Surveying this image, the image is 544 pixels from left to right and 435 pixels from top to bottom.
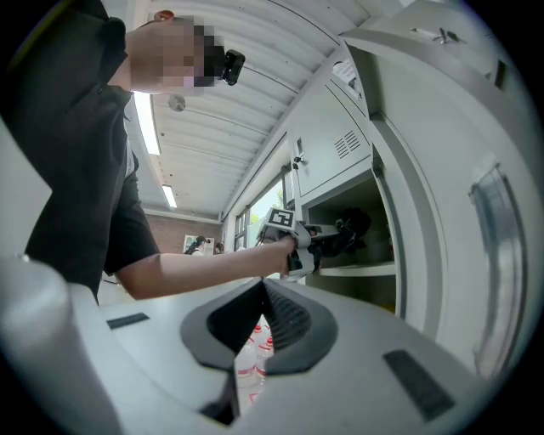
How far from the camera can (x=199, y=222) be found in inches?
168.27

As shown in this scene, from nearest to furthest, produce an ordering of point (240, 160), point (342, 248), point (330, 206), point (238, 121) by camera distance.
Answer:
1. point (342, 248)
2. point (330, 206)
3. point (238, 121)
4. point (240, 160)

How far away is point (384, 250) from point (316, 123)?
0.571 metres

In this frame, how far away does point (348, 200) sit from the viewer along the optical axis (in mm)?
388

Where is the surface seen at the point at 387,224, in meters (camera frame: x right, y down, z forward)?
(0.467, 0.036, 0.415)

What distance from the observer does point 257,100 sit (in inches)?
50.60

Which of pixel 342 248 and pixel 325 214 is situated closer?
pixel 342 248

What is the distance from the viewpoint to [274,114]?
1482 mm

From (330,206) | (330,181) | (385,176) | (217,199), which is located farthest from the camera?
(217,199)

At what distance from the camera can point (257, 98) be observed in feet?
4.144

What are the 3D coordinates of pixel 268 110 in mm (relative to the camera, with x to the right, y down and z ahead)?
(-44, -1397, 1431)

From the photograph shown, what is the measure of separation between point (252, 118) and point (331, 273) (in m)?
1.978

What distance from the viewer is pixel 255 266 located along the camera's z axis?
0.217 meters

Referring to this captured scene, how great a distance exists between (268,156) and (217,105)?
1.057 m

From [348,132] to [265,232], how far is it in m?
0.361

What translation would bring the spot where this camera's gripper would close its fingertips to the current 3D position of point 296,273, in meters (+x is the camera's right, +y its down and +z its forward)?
(0.055, 0.060, 0.127)

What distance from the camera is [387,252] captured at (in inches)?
15.88

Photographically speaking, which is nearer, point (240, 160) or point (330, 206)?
point (330, 206)

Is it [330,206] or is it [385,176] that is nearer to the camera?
[385,176]

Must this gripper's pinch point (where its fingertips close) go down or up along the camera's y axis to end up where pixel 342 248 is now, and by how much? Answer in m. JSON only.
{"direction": "down", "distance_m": 0.030}

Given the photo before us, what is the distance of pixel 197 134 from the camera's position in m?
1.656

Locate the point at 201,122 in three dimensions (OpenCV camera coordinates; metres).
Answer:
(-1.000, -1.338, 1.475)

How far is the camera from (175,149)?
1.827 m

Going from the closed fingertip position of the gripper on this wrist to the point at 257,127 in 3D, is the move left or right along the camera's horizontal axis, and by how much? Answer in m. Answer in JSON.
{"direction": "left", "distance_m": 0.204}

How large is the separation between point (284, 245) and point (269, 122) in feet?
6.379

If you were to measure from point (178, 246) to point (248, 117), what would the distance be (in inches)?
170.01

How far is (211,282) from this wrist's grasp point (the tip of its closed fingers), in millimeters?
129
